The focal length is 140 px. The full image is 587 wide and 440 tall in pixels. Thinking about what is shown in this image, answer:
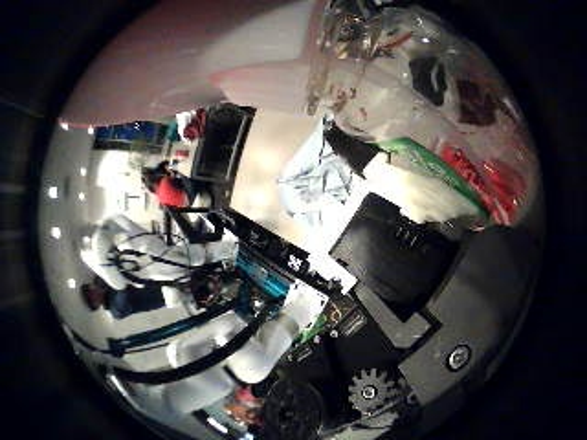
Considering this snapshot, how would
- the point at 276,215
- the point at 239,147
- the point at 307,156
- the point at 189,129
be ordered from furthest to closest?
1. the point at 239,147
2. the point at 189,129
3. the point at 276,215
4. the point at 307,156

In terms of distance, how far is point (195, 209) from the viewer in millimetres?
1276

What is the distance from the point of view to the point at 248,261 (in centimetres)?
60.8

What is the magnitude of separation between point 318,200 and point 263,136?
45.0 cm

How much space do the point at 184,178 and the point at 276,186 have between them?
1.859 m

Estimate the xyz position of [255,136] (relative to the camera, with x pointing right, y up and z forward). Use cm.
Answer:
(-19.3, 42.3, 65.6)

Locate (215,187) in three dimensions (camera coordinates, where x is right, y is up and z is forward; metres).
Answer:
(-1.228, 0.462, 2.021)

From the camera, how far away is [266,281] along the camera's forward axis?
1.831 feet

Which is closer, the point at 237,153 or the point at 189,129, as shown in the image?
the point at 189,129

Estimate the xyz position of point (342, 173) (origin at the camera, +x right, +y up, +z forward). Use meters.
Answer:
(0.160, 0.141, 0.424)

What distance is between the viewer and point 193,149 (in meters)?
1.205

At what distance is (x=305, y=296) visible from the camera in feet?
1.460

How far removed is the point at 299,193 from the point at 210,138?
9.071 feet

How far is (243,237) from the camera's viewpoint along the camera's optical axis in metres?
0.651

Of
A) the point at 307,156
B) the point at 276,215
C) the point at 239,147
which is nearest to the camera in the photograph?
the point at 307,156

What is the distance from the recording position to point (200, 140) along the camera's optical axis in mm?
1159

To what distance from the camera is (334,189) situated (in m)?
0.417

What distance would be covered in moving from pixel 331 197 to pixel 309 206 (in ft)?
0.314

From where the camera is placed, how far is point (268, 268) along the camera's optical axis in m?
0.548

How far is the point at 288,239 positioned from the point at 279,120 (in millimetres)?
550

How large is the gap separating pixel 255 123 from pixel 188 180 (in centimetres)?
160.6

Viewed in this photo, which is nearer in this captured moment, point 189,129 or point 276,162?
point 276,162
